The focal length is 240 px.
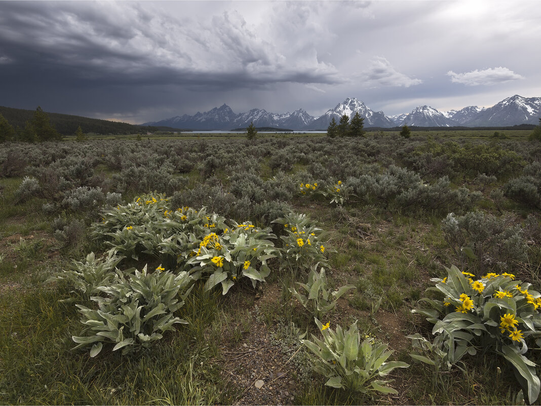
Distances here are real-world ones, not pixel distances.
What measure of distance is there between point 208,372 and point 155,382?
0.50 metres

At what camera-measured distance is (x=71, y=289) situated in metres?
3.54

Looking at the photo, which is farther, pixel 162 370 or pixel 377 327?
pixel 377 327

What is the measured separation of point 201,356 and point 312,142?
25.2 meters

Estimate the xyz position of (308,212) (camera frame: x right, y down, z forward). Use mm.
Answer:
(1105, 270, 6773)

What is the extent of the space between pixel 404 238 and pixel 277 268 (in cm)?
297

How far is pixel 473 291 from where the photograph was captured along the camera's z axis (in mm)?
2790

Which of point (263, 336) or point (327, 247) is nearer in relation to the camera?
point (263, 336)

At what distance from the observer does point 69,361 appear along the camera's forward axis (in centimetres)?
256

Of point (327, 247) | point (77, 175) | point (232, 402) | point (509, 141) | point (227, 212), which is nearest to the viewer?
point (232, 402)

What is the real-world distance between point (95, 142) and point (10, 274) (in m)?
37.6

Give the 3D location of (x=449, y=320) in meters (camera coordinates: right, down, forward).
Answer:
(1.98, 1.29, 2.56)

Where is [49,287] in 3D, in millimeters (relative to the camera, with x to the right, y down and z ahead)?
(-3301, 1265, 3722)

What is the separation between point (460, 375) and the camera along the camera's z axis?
2373 millimetres

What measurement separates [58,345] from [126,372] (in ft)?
2.90

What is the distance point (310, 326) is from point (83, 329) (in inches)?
103

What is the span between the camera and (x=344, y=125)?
50.2 m

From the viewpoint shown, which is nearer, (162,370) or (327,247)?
(162,370)

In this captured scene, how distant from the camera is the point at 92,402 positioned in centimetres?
224

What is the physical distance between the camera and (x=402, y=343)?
278 centimetres

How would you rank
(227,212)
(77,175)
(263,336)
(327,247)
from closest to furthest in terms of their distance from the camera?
(263,336) → (327,247) → (227,212) → (77,175)

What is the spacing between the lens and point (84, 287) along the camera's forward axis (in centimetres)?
330

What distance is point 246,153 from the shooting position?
17424 millimetres
